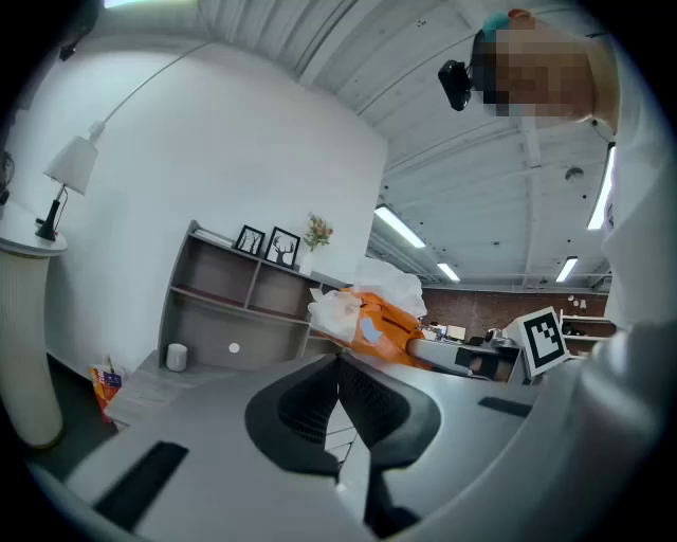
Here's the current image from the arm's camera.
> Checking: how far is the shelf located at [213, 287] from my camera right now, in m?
0.62 m.
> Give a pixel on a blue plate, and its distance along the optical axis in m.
I can't see the blue plate here.
